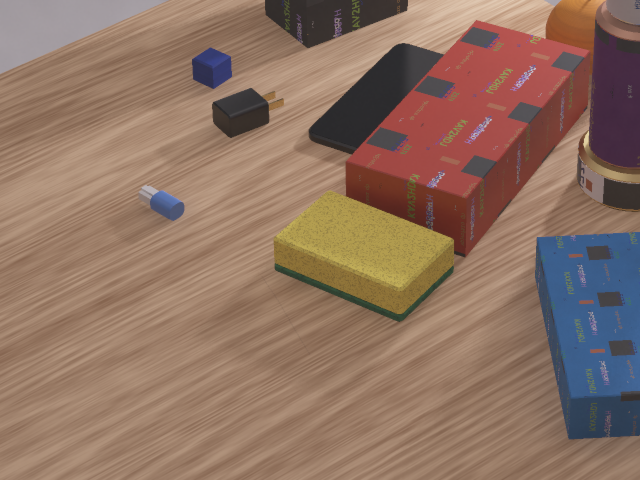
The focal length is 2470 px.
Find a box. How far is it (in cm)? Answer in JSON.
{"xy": [472, 132], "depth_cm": 186.5}
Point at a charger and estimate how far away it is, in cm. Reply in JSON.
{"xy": [243, 111], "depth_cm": 195.5}
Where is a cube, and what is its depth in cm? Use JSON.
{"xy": [212, 68], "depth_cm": 200.5}
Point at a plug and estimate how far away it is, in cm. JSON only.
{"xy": [162, 202], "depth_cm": 187.3}
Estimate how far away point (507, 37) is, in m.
1.97
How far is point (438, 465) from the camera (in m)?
1.65
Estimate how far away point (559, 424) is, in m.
1.68
